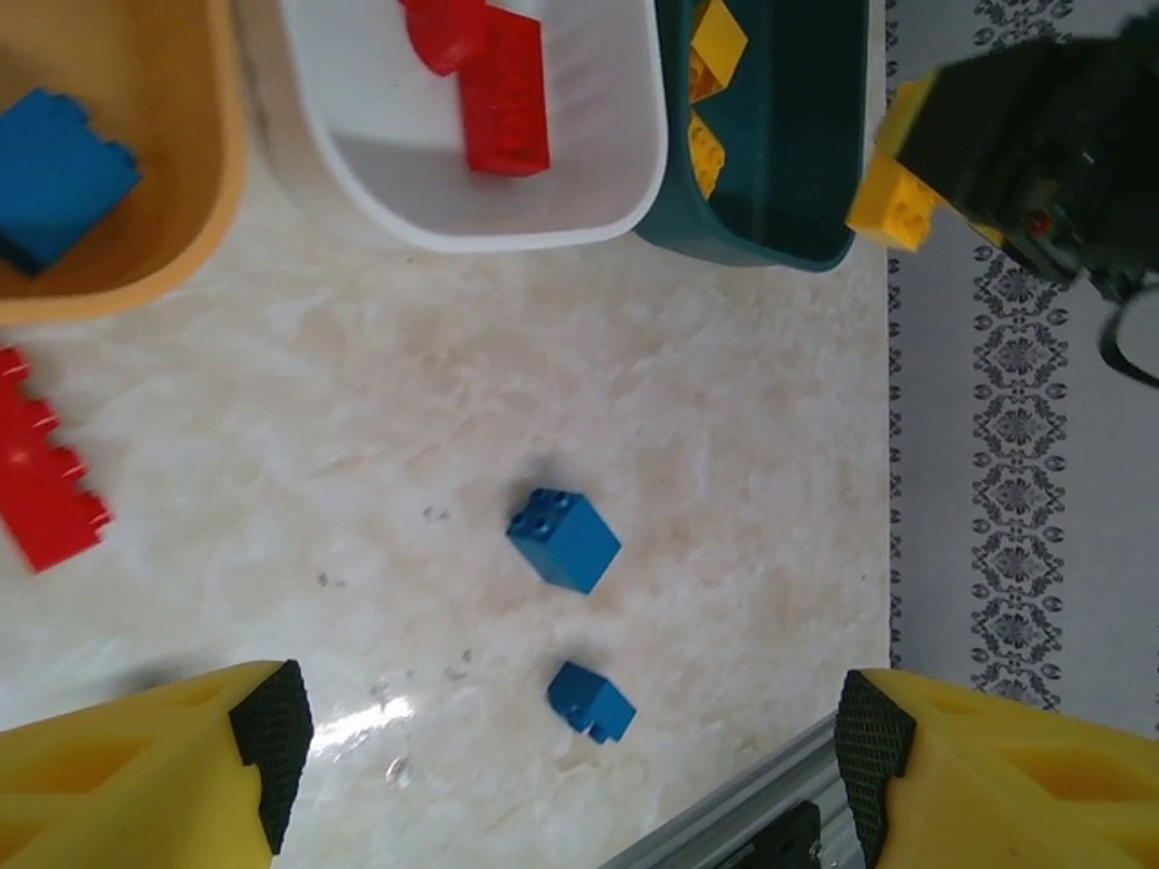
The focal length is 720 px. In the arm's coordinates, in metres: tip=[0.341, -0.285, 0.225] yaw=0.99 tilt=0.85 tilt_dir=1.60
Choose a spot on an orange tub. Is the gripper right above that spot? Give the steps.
Orange tub: pixel (201, 181)
Where the gripper would land: (163, 530)
Offset right in the picture ≈ -0.002 m
Offset up in the picture ≈ 0.107 m
Picture right, in the arm's axes = (cos(yaw), sin(yaw)) = (cos(0.99), sin(0.99)) = (0.549, 0.836)
Picture up, in the arm's axes = (-sin(yaw), cos(yaw)) = (-0.836, 0.549)
Move = offset right * picture right + offset up * picture up = -0.002 * (0.549, 0.836) + 0.107 * (-0.836, 0.549) = (-0.091, 0.057) m
Target = tip + move = (0.341, -0.285) + (-0.091, 0.057) = (0.250, -0.228) m
Length of the move = sqrt((-0.091)^2 + 0.057^2) = 0.107 m
Lined up (within 0.02 m)? 0.107 >= 0.02, so no
